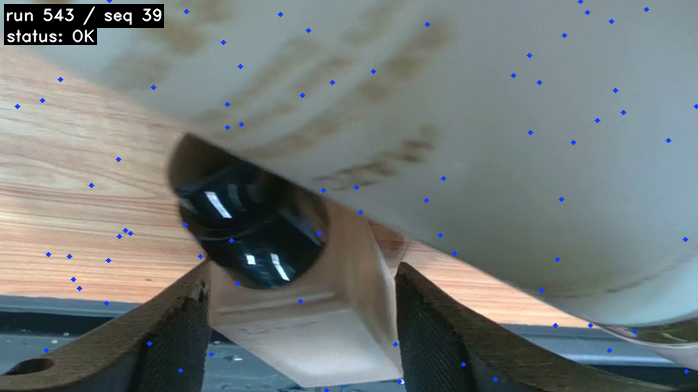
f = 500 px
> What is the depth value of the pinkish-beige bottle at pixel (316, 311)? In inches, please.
~3.8 inches
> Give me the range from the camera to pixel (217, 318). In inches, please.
~3.9 inches
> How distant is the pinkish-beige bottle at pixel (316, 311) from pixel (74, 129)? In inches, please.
~2.3 inches
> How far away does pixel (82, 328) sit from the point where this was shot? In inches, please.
~7.5 inches
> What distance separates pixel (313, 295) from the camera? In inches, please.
~3.8 inches
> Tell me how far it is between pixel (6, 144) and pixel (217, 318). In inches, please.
~2.2 inches
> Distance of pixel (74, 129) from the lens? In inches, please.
~3.6 inches
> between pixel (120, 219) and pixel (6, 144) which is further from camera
pixel (120, 219)
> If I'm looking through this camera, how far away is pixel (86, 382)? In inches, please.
~2.3 inches
